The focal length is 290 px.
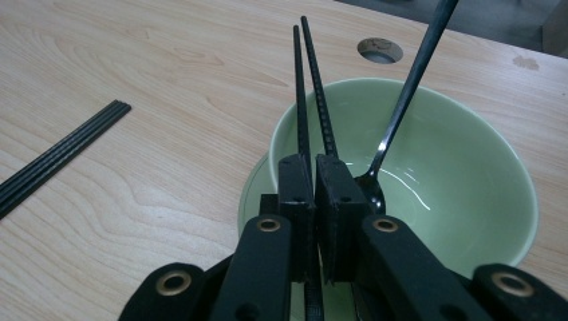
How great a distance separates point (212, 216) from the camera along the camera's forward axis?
0.194 metres

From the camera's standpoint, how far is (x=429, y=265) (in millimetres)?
57

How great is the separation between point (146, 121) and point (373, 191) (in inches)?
7.50

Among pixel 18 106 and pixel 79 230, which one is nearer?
pixel 79 230

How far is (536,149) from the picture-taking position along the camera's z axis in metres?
0.235

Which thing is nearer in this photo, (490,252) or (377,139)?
(490,252)

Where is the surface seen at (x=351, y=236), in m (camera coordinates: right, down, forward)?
(0.018, 0.020, 0.075)

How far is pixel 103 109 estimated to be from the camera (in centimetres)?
24.6

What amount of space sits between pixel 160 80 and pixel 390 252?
273mm

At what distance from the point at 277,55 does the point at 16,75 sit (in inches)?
9.88

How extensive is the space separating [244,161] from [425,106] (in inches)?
5.05

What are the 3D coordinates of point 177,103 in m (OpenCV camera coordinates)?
(-0.094, -0.050, 0.257)

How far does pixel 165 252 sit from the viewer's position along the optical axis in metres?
0.179

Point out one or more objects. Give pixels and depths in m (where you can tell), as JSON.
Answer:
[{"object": "bowl", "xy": [462, 174], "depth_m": 0.164}, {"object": "chopsticks", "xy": [300, 87]}]

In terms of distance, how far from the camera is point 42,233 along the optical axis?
0.183 meters

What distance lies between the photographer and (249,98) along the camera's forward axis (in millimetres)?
264

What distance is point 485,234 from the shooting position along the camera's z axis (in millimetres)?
139

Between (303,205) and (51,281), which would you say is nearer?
(303,205)
